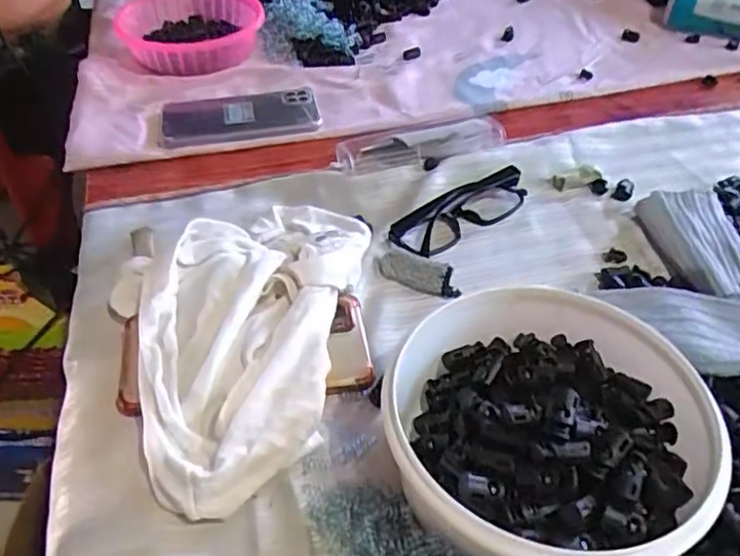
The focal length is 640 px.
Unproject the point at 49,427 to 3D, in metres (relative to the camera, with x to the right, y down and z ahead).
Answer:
(-0.425, 0.198, 0.824)

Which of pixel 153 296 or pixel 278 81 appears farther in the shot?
pixel 278 81

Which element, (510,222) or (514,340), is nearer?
(514,340)

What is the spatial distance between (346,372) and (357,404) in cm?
2.3

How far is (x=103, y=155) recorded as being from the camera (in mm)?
667

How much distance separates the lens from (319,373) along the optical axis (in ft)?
1.289

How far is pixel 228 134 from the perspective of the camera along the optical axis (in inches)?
27.16

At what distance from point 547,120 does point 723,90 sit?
202 mm

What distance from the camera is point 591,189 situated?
591 mm

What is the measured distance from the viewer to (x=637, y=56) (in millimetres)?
811

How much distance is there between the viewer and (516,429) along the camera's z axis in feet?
1.083

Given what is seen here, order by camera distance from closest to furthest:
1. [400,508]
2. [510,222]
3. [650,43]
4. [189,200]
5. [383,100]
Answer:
[400,508]
[510,222]
[189,200]
[383,100]
[650,43]

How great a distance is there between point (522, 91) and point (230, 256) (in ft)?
1.369

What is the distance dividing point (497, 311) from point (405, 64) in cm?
53.5

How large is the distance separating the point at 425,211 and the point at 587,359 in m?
0.199

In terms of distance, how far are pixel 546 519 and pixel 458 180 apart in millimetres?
340

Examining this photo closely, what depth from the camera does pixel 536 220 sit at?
1.843 ft

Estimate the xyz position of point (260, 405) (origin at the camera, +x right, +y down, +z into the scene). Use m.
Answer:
(-0.065, 0.075, 0.374)

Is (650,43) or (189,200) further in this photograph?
(650,43)

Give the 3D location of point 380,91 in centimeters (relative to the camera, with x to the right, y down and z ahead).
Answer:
(1.2, -22.3, 76.6)

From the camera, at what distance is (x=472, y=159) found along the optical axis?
0.614 m

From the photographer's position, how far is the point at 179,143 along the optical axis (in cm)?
69.5

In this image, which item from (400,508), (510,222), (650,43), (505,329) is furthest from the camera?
(650,43)
